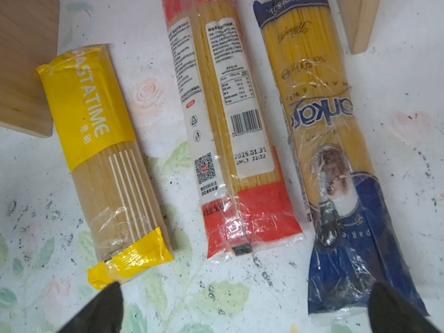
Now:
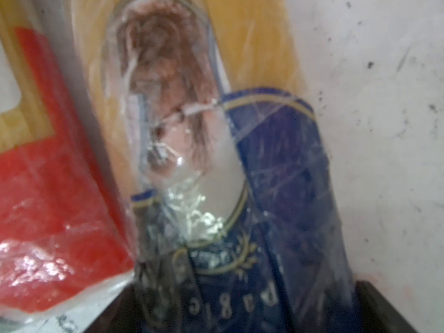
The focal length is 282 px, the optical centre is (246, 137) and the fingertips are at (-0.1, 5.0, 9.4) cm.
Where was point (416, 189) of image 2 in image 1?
[410, 225]
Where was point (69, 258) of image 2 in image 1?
[283, 223]
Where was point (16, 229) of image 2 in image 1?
[269, 209]
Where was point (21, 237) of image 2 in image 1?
[270, 212]
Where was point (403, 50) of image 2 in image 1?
[405, 171]
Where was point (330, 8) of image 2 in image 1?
[377, 153]
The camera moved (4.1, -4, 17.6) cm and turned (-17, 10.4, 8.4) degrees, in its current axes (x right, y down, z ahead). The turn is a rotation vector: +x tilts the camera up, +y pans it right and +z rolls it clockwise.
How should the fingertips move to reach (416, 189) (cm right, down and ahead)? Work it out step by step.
Match in image 1: (410, 225)
Lens distortion: small, but non-square pixels can throw off triangulation
Depth by eye ≈ 9.3 cm
Right of the camera = (x - centre x) · depth / focal length = (416 - 246) · 9.3 / 282 = 5.6 cm
Down from the camera = (y - centre y) · depth / focal length = (189 - 137) · 9.3 / 282 = 1.7 cm
Offset = (right, down, depth) - fingertips = (5.6, 1.7, 9.3) - (-0.1, 5.0, 9.4) = (5.7, -3.3, -0.1) cm
Is that point where the fingertips would close? no
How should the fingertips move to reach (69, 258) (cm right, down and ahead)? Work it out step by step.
Match in image 1: (283, 223)
Lens distortion: small
Without the rotation = (283, 223) rotated by (17, -10.4, -8.4) degrees = (236, 134)
Shift in x = 236 - 69 = 167 px
Pixels from centre = 236 - 246 = -10 px
Depth = (focal length · move right - pixels from centre · move ahead) / shift = (282 · 4.1 - (-10) · 17.6) / 167 = (1156.2 - (-176)) / 167 = 1332.2 / 167 = 8.0 cm
Right of the camera ≈ -5.0 cm
Down from the camera ≈ 3.2 cm
Offset = (right, down, depth) - fingertips = (-5.0, 3.2, 8.0) - (-0.1, 5.0, 9.4) = (-4.9, -1.8, -1.4) cm
Is that point where the fingertips would close? no
